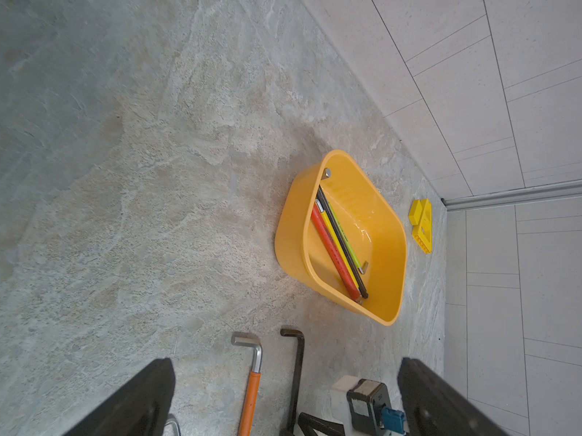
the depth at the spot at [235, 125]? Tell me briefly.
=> The estimated depth of the spot at [235, 125] from the camera is 28.0 cm.
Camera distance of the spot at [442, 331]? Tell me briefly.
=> The distance from the camera to the spot at [442, 331] is 71.0 cm.
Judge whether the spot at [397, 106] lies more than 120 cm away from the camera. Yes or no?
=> no
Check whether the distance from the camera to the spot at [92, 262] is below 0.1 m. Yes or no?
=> no
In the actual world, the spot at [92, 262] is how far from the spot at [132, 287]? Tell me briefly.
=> From the spot at [92, 262] to the spot at [132, 287] it is 3.3 cm.
